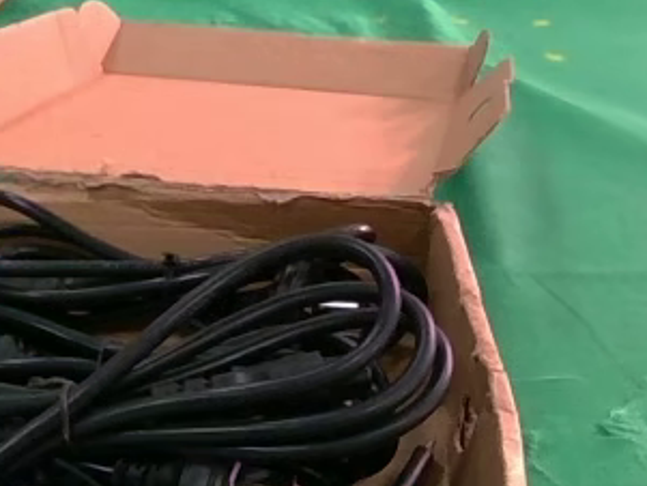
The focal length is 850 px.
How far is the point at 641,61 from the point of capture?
1.704ft

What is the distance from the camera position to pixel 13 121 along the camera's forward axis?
432mm

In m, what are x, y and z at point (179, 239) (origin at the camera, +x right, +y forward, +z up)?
(-0.060, 0.355, 0.002)

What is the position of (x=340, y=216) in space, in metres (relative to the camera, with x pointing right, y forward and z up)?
(0.007, 0.338, 0.011)

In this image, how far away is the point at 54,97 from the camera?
1.530 feet

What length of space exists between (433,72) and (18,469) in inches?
13.18

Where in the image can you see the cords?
(99, 405)

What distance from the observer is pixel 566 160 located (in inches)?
17.04

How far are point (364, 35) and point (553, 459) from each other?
33.9 cm

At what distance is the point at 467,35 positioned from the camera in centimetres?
54.6

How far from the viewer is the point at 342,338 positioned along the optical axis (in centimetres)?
28.3

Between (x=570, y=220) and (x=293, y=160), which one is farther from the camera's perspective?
(x=293, y=160)

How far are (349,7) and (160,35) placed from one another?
0.470 feet

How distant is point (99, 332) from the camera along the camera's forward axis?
0.333 meters

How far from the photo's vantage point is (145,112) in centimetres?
46.0

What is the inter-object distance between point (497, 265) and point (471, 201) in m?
0.048

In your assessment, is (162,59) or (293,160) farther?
(162,59)

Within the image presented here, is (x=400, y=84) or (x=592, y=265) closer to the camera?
(x=592, y=265)
